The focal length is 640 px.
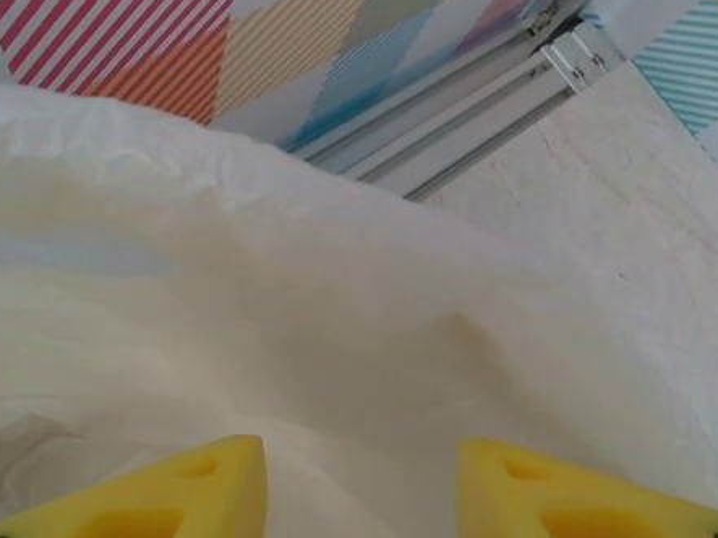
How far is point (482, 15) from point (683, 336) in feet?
0.951

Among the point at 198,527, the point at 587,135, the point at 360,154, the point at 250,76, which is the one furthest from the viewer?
the point at 587,135

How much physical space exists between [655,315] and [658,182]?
114mm

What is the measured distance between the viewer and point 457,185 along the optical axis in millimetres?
457

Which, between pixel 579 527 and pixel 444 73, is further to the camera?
pixel 444 73

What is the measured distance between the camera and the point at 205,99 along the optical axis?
30.6cm

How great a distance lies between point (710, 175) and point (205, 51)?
0.453 m

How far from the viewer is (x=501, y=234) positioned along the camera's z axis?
1.497 feet

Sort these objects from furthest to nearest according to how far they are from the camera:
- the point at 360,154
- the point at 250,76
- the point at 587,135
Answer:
the point at 587,135 → the point at 360,154 → the point at 250,76

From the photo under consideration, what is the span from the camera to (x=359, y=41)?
1.209 feet

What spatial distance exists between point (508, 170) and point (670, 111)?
18.4 cm

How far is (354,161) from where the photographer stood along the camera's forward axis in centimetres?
46.6

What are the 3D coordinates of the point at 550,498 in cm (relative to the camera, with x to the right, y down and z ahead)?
(2.1, 2.6, 7.3)

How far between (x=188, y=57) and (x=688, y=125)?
466 millimetres

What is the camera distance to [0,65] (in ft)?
0.621

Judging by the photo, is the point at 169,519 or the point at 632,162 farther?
the point at 632,162

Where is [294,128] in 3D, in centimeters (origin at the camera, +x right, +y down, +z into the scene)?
(-4.5, -9.7, 43.6)

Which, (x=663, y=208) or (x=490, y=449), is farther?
(x=663, y=208)

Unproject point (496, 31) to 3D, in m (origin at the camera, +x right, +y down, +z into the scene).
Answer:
(0.122, -0.211, 0.553)

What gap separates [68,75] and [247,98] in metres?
0.130

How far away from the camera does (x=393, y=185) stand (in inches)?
17.85

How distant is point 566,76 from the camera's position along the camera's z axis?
20.93 inches

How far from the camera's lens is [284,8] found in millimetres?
275
